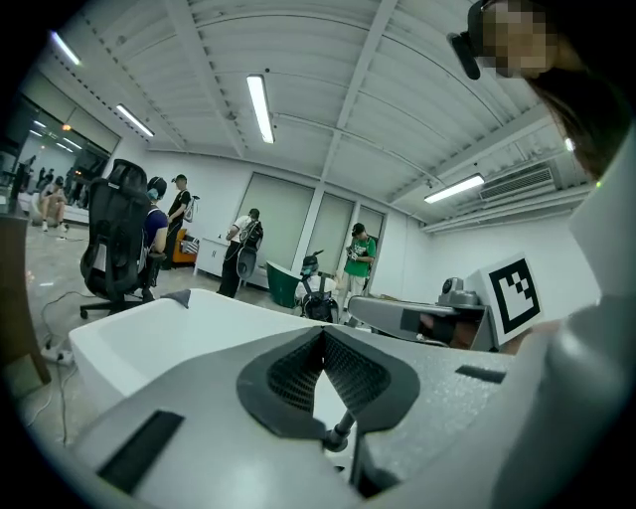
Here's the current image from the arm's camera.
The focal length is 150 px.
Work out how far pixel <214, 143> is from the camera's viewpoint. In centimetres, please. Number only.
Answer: 272.4
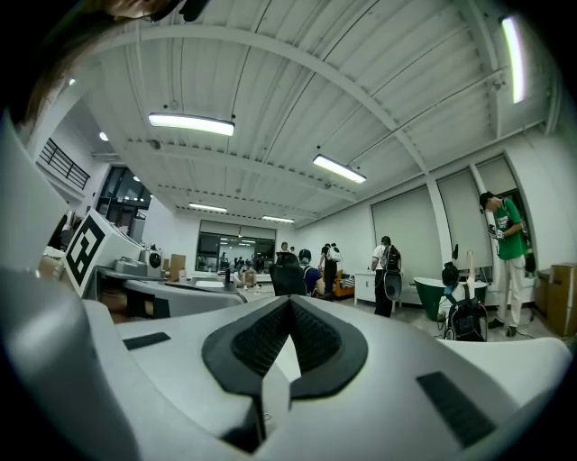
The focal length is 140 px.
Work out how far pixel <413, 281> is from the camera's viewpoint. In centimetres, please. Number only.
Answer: 228.3
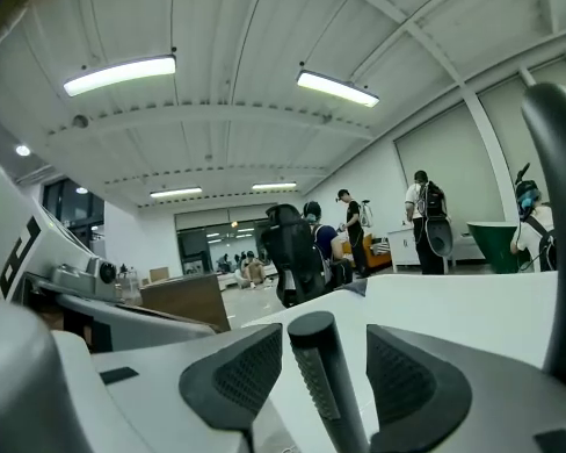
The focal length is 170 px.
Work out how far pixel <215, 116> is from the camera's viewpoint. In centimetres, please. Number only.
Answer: 222.3
